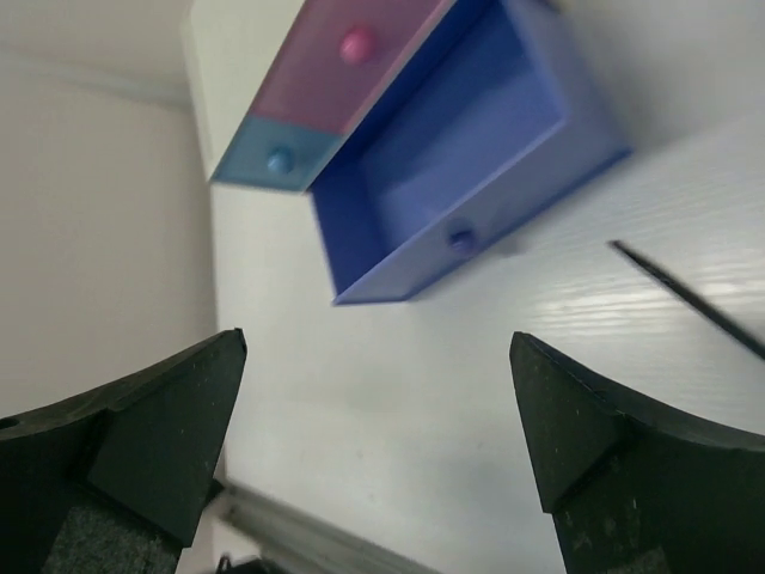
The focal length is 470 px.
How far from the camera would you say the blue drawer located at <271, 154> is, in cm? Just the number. 34.5
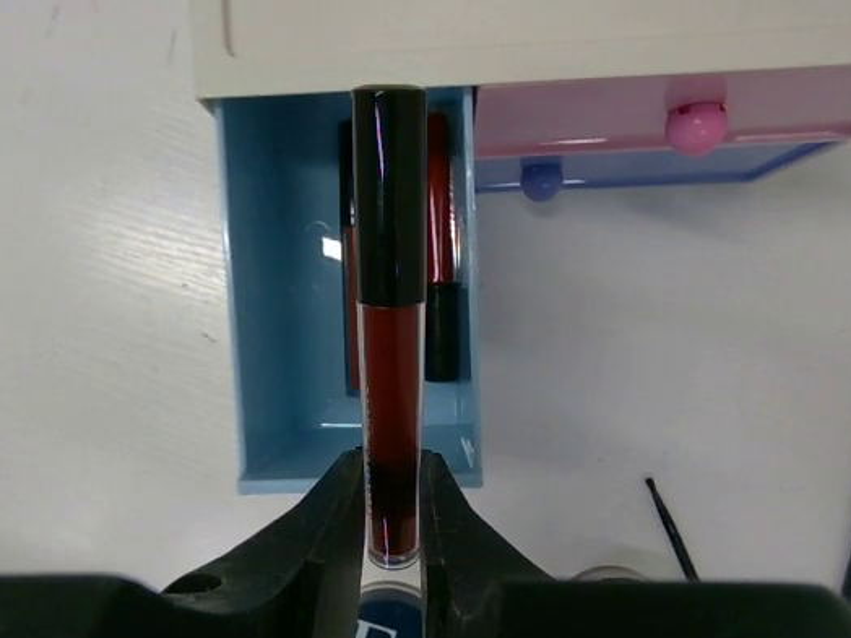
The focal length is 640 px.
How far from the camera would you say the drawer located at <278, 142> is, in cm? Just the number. 22.3
